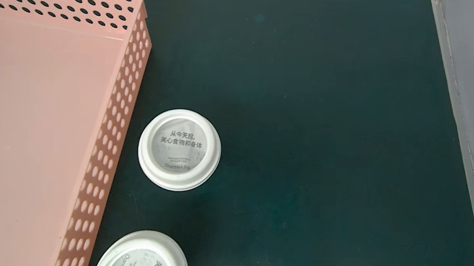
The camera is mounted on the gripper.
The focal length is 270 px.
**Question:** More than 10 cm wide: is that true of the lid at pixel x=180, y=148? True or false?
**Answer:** False.

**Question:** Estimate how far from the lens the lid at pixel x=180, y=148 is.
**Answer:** 25.2 cm.

